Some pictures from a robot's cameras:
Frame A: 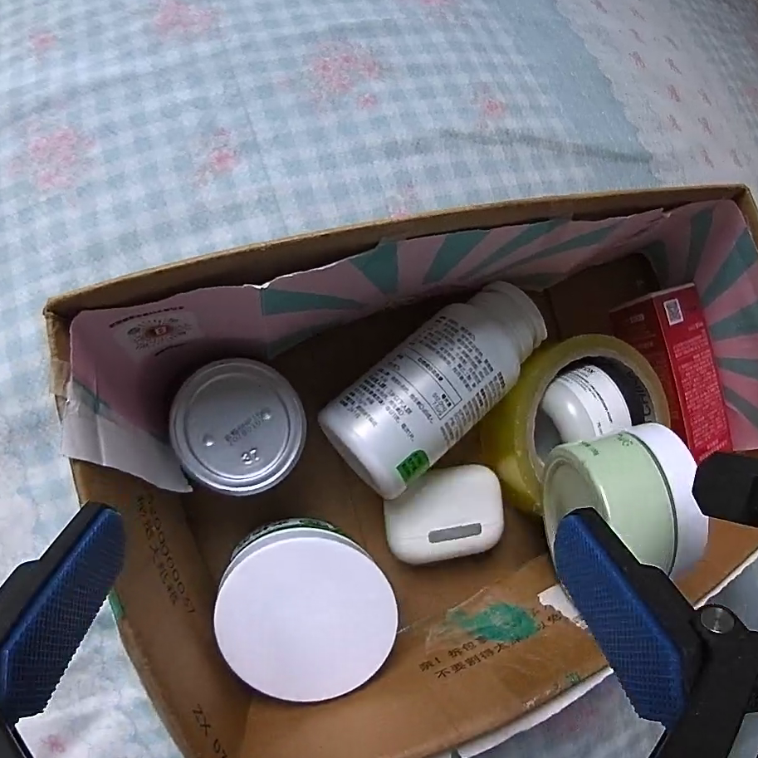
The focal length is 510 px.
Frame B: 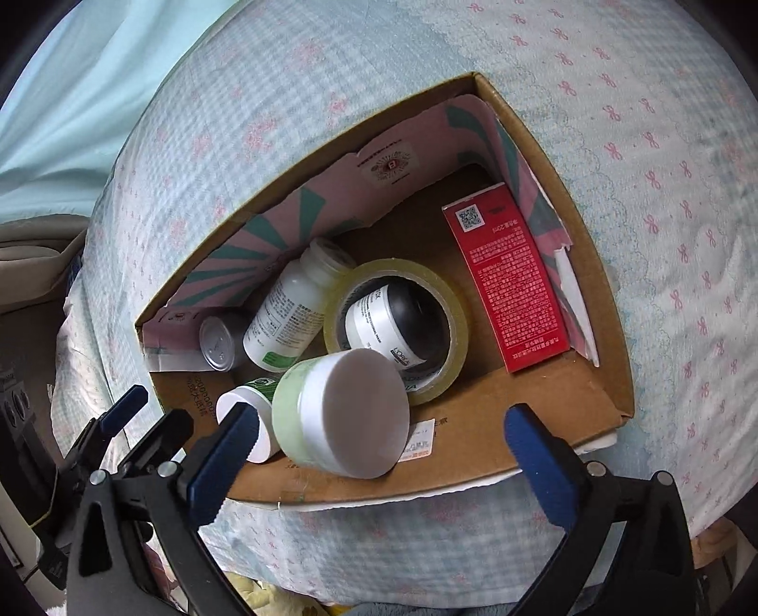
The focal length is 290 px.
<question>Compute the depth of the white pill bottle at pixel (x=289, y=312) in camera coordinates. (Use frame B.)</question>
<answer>19.3 centimetres</answer>
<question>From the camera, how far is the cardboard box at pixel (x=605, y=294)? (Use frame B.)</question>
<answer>8.4 centimetres</answer>
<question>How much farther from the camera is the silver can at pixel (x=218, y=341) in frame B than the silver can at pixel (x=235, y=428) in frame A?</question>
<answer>4.2 centimetres</answer>
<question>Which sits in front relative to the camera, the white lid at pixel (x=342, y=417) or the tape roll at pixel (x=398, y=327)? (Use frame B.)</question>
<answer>the white lid</answer>
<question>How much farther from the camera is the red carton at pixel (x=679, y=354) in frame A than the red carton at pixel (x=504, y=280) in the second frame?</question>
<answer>8.4 centimetres</answer>
